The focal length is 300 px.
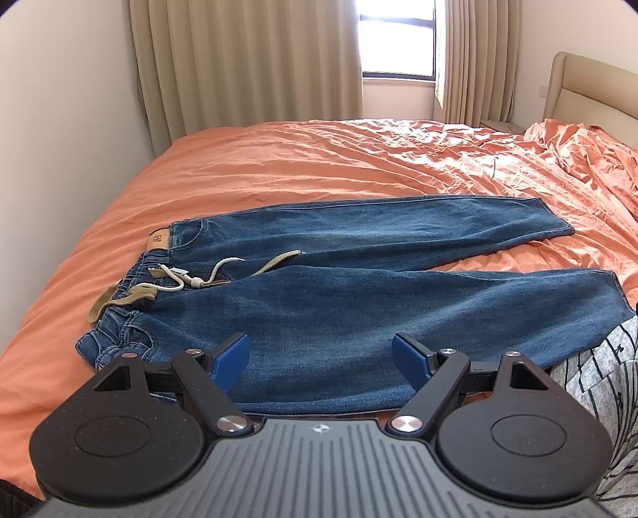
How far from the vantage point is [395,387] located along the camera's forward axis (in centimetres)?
29.7

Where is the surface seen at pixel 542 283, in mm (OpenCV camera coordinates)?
(364, 27, 393)

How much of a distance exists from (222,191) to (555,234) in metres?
0.784

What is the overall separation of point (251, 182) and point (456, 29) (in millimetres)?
1837

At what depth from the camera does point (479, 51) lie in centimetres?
145.1

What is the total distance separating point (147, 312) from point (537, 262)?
2.229ft

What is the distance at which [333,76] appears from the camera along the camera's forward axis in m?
1.577

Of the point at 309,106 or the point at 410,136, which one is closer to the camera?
the point at 410,136

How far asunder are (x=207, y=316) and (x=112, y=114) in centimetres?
164.3

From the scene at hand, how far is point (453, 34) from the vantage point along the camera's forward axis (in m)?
1.373

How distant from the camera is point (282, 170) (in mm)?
768

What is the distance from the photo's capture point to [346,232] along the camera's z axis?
551 mm

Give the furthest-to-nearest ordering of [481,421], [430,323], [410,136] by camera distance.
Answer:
[410,136] > [430,323] > [481,421]

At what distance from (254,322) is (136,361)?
284 millimetres

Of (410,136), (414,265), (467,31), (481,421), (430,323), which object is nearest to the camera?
(481,421)

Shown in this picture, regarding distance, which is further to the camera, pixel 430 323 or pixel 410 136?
pixel 410 136

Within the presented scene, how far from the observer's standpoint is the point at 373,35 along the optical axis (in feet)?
5.213

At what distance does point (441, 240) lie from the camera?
492 millimetres

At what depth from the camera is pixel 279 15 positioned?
1295 mm

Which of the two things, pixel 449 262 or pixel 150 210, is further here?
pixel 150 210

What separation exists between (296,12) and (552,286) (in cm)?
186.2

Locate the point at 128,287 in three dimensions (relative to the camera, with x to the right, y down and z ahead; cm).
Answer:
(-31.6, 3.4, 41.5)

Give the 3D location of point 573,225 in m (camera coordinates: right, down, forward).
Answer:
(0.666, -0.109, 0.574)
